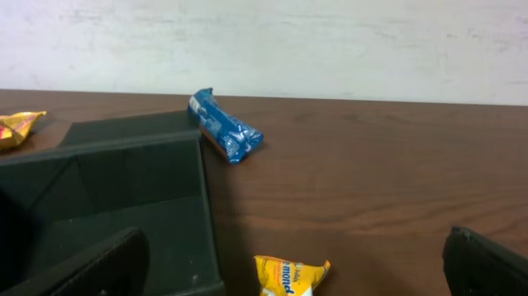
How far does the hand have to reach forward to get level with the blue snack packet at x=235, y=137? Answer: Estimated 0.31 m.
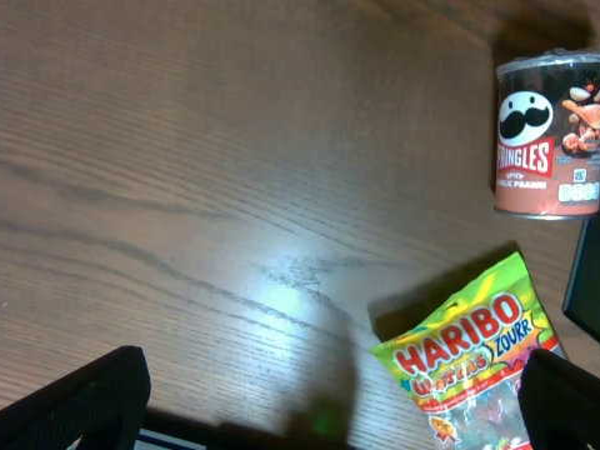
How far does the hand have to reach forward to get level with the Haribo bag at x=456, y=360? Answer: Estimated 0.17 m.
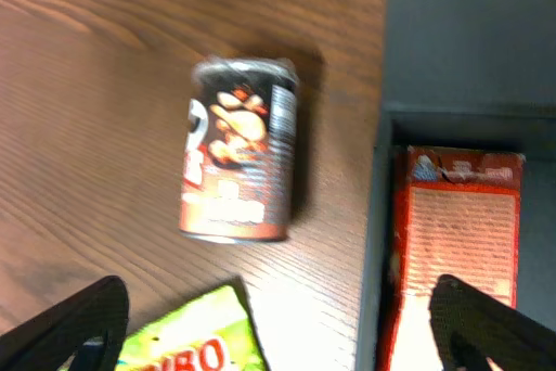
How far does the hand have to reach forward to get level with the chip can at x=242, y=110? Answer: Estimated 0.12 m.
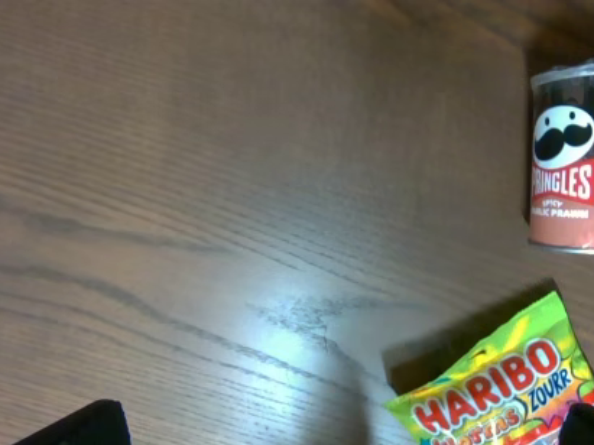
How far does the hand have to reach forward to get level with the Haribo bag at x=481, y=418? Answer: Estimated 0.17 m.
